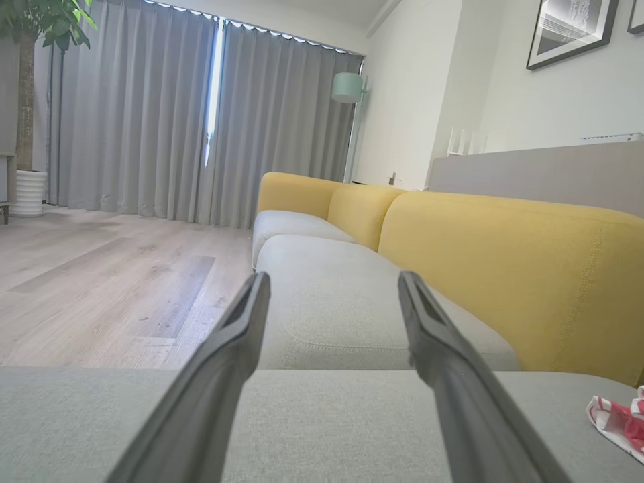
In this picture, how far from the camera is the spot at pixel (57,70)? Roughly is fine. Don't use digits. three hundred eight centimetres
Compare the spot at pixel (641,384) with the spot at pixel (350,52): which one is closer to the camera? the spot at pixel (641,384)
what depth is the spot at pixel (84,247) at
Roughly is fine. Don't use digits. two hundred eight centimetres
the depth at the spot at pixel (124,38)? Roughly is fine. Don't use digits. three hundred sixteen centimetres
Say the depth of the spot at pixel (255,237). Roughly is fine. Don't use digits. two hundred three centimetres
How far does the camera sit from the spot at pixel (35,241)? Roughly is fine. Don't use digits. two hundred two centimetres
